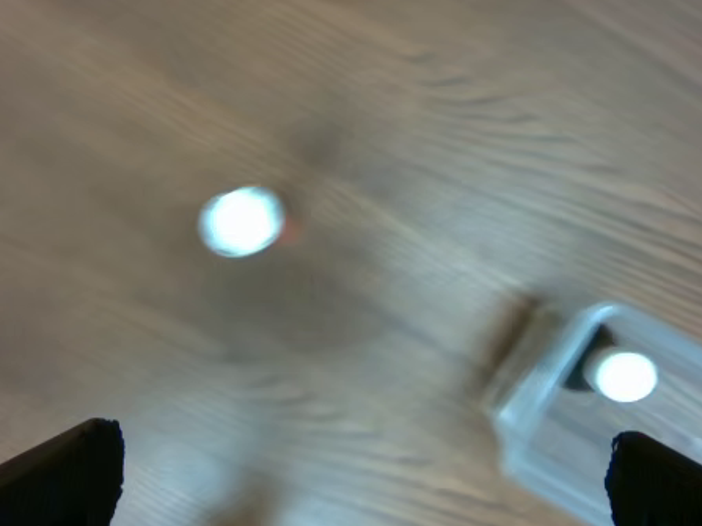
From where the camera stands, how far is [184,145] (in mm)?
398

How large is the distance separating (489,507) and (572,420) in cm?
10.0

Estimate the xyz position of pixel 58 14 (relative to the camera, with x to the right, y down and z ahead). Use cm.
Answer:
(-22.2, -18.9, 39.3)

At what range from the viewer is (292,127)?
39.7 cm

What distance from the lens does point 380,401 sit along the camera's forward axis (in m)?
0.409

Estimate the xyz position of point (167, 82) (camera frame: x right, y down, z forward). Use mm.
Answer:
(-141, -138, 395)

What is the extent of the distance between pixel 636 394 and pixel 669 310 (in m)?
0.150

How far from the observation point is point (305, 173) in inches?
15.69

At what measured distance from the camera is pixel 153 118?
0.397 m

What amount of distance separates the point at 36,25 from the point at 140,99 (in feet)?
0.313

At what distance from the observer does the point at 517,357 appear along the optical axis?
405 mm

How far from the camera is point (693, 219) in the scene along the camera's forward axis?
15.74 inches

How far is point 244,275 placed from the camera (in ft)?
1.322

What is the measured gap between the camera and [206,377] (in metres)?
0.408

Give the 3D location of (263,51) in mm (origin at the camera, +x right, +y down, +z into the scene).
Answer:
(-67, -162, 394)

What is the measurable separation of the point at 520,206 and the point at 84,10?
14.48 inches

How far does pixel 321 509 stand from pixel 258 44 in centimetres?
37.2

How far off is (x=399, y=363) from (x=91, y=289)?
0.820ft
